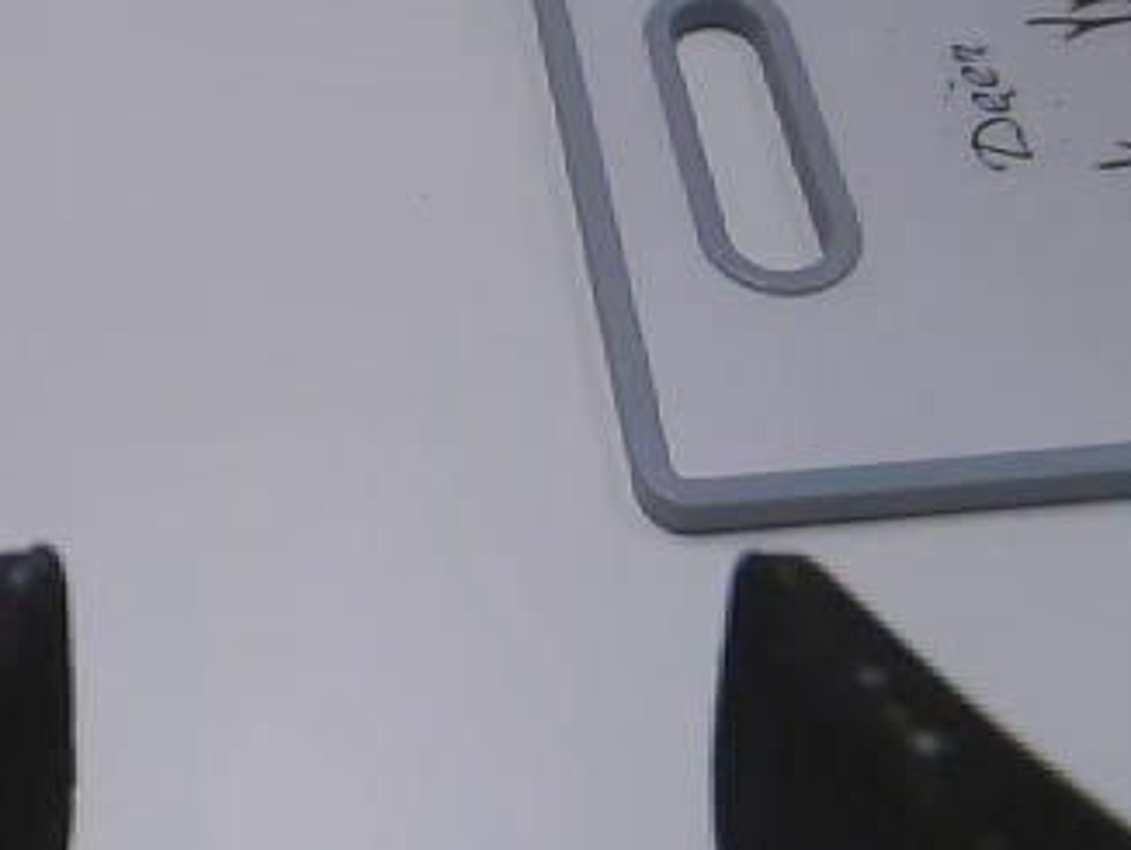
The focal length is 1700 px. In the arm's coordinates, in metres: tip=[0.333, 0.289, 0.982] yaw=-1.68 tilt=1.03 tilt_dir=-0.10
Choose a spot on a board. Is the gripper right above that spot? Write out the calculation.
Board: at (594, 175)
Going straight down, the gripper lands: below the picture
Gap right in the picture ≈ 0.054 m
Gap up in the picture ≈ 0.236 m
Picture right, in the arm's axes = (cos(yaw), sin(yaw)) = (cos(-1.68), sin(-1.68)) = (-0.109, -0.994)
Picture up, in the arm's axes = (-sin(yaw), cos(yaw)) = (0.994, -0.109)
Move = gap right · picture right + gap up · picture up = 0.054 · (-0.109, -0.994) + 0.236 · (0.994, -0.109) = (0.229, -0.079) m
Target = tip + move = (0.333, 0.289) + (0.229, -0.079) = (0.562, 0.210) m
Length of the move = √(0.229² + (-0.079)²) = 0.242 m
Lined up (within 0.02 m)? 0.242 ≥ 0.02, so no
